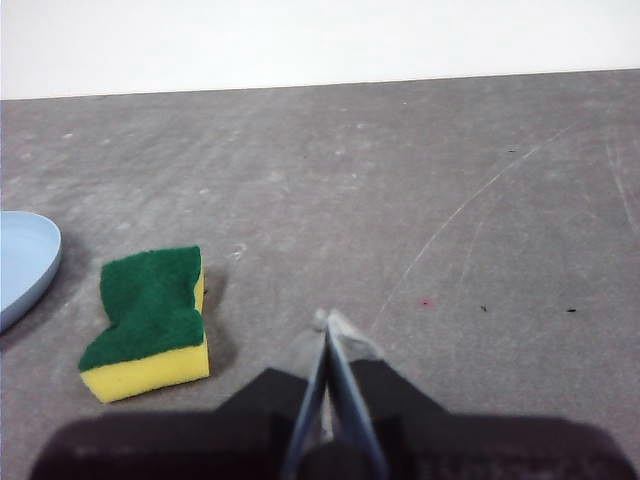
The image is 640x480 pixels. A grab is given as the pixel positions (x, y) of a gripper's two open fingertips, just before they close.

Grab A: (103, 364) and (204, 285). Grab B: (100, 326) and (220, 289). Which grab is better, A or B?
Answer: B

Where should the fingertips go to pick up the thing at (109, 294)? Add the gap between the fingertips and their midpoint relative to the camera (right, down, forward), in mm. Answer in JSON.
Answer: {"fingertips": [[94, 333], [221, 310]], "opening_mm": 83, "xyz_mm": [-113, 56, 303]}

